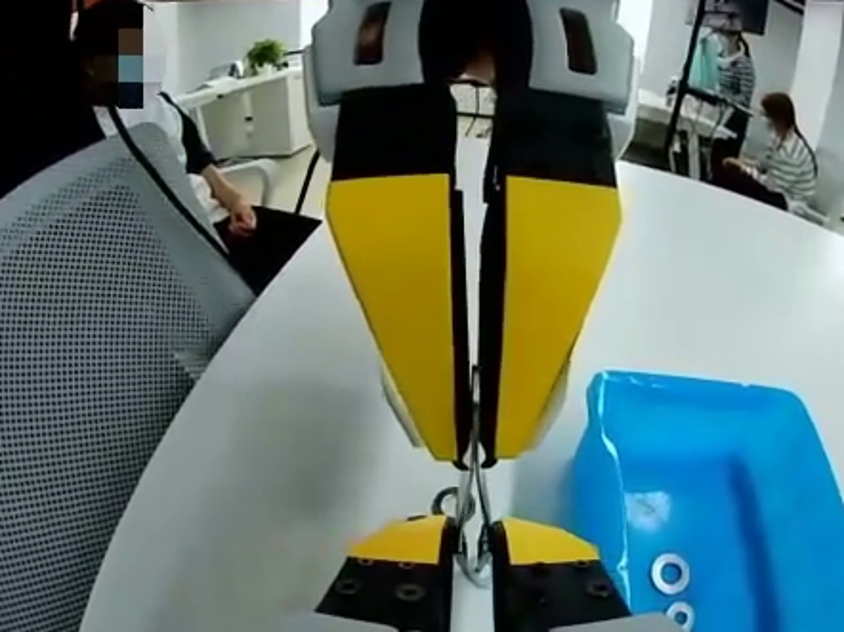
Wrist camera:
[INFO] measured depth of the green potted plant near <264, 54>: 2455mm
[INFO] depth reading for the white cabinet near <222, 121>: 2572mm
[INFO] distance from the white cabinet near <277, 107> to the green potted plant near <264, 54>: 669mm
